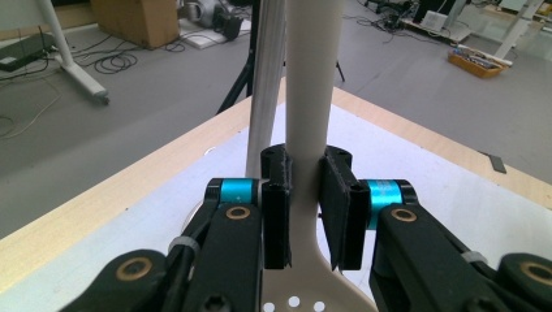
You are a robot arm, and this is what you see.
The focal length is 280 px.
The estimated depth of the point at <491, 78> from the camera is 95.2 in.
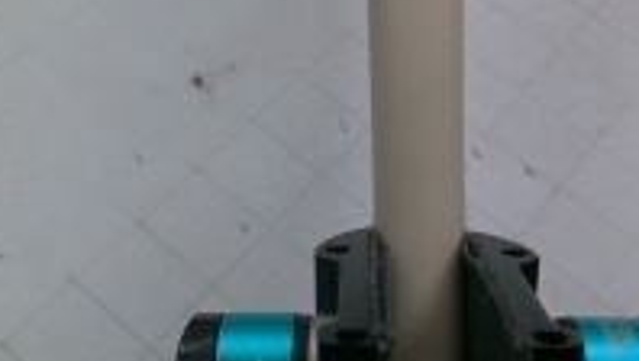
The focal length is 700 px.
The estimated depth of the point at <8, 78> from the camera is 7.3 in.
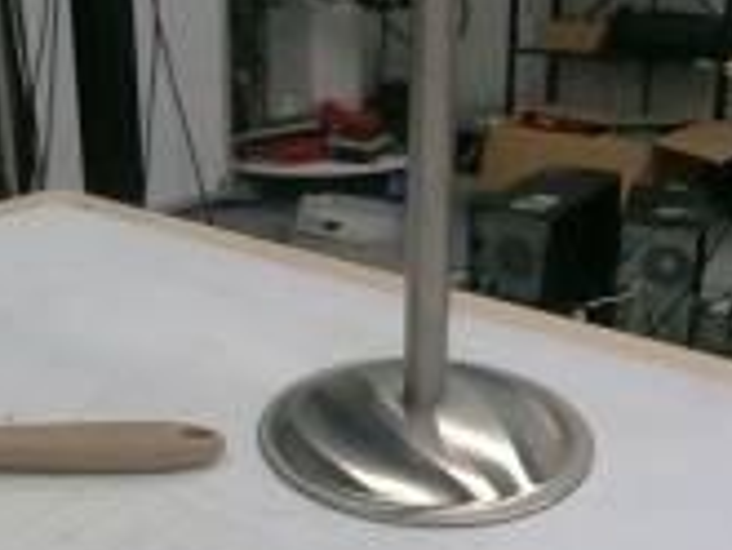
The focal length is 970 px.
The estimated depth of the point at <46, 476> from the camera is 15.9 in.
